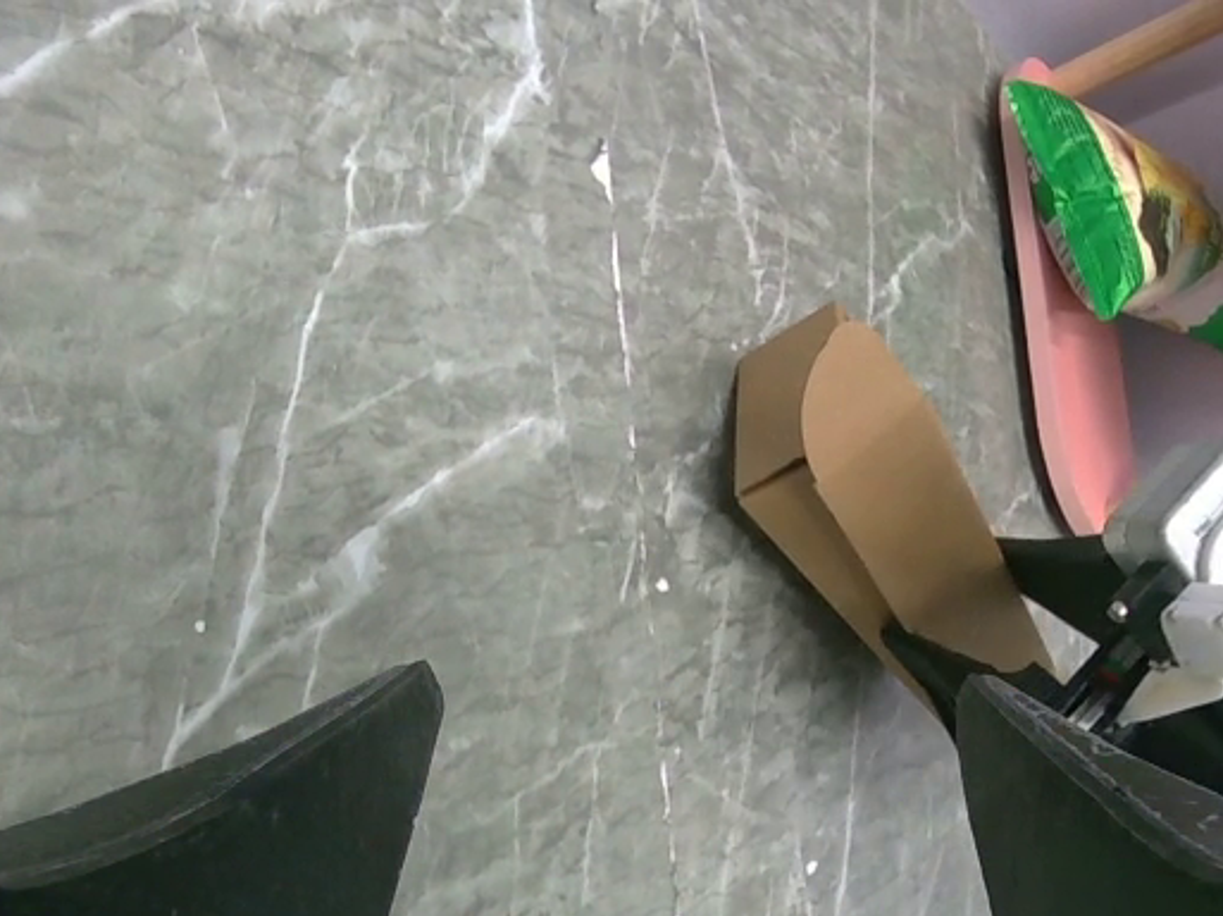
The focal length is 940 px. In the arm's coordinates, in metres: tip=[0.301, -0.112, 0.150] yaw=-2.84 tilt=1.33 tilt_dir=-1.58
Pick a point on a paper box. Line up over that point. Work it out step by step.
Paper box: pixel (845, 471)
Where the gripper would land: (283, 747)
Offset right in the image ≈ 0.154 m
Offset up in the image ≈ 0.109 m
Image right, in the arm's axes = (cos(yaw), sin(yaw)) = (cos(-2.84), sin(-2.84)) = (-0.955, -0.297)
Image up, in the arm's axes = (-sin(yaw), cos(yaw)) = (0.297, -0.955)
Move = offset right × image right + offset up × image up = 0.154 × (-0.955, -0.297) + 0.109 × (0.297, -0.955) = (-0.115, -0.150) m
New position = tip + move = (0.301, -0.112) + (-0.115, -0.150) = (0.186, -0.262) m
Distance to move = √((-0.115)² + (-0.150)²) = 0.189 m
Lined up before the move (within 0.02 m)? 0.189 ≥ 0.02, so no
